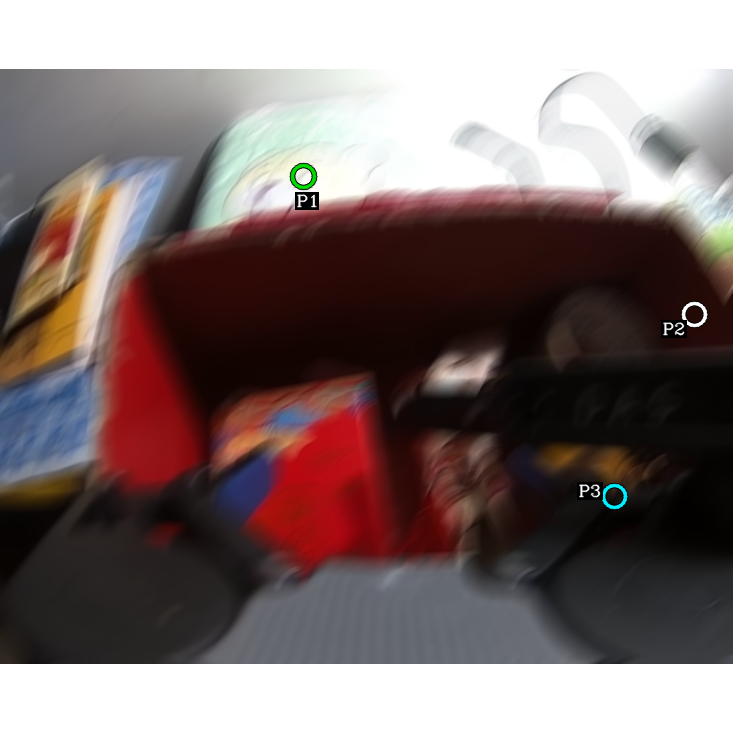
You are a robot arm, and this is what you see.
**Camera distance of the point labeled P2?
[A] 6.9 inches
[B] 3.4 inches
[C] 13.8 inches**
[A]

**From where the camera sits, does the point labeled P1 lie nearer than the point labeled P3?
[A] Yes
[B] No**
[B]

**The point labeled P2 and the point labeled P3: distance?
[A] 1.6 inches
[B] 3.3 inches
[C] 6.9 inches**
[C]

